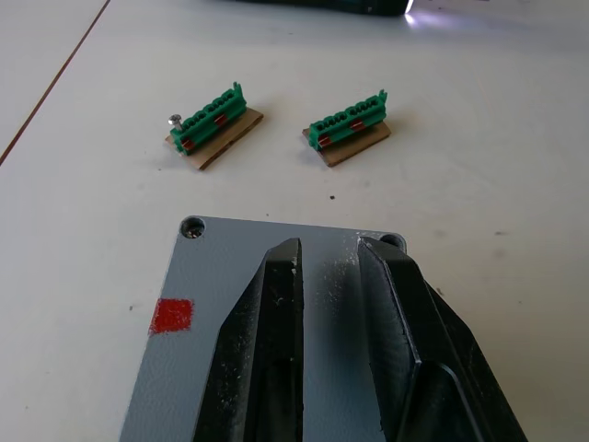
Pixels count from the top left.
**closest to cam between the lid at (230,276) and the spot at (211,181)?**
When the lid at (230,276) and the spot at (211,181) are compared by distance to the camera, the closer is the lid at (230,276).

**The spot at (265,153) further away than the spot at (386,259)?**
Yes.

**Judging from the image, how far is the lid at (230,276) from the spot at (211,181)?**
From the lid at (230,276) to the spot at (211,181) it is 99 millimetres.

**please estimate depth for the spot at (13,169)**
The range from the camera to the spot at (13,169) is 197 millimetres.

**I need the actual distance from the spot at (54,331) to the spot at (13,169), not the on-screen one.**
A straight line from the spot at (54,331) to the spot at (13,169) would be 102 millimetres long.

